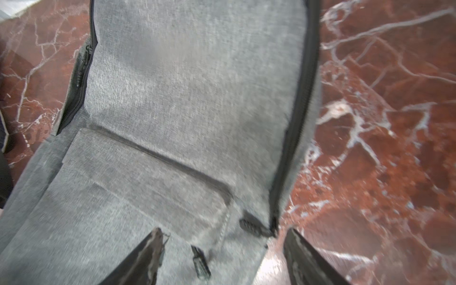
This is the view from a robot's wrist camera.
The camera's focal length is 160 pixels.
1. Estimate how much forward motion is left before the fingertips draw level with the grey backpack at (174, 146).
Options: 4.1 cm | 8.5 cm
8.5 cm
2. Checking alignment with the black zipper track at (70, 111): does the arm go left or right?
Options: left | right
left
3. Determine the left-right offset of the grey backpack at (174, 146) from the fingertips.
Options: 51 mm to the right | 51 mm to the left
51 mm to the left
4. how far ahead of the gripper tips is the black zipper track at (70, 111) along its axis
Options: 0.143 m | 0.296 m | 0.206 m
0.143 m
